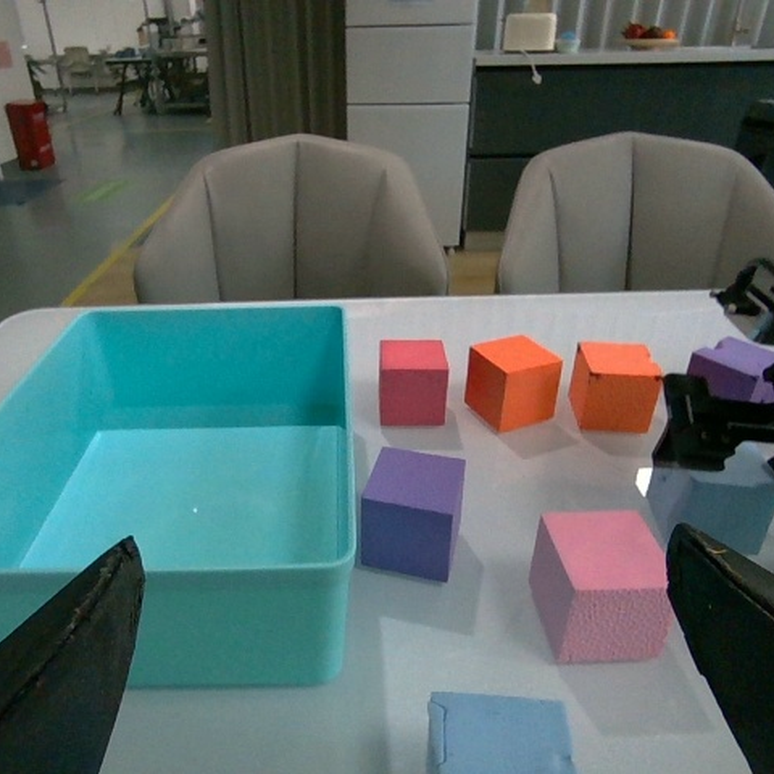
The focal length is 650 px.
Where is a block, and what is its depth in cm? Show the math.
Location: (599, 563)
Edges: (600, 511), (600, 661)
Span in pixels = 661 - 511 = 150 px
Real span ≈ 8.4 cm
Depth = focal length × real span / span in pixels = 650 × 8.4 / 150 = 36.4 cm
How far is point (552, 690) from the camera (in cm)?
35.4
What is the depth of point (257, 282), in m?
1.05
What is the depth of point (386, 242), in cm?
98.6
